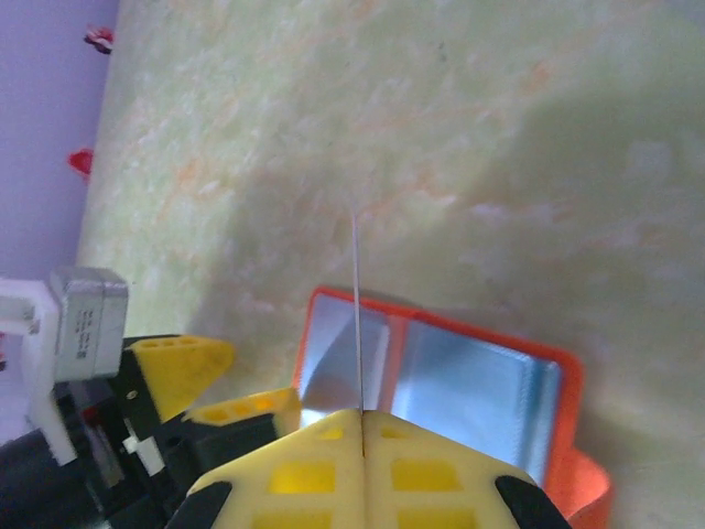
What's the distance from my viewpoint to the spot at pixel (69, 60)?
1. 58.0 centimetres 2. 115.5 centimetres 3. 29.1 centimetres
1. 58.0 centimetres

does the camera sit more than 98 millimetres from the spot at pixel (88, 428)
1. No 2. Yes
2. Yes

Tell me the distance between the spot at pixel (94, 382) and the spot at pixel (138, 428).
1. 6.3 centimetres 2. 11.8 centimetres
1. 6.3 centimetres

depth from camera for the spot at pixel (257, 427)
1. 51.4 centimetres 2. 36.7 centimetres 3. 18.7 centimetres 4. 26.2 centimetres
3. 18.7 centimetres

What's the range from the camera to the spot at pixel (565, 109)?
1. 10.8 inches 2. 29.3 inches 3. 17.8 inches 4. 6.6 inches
4. 6.6 inches

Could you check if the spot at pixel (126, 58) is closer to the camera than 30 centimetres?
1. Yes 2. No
2. No

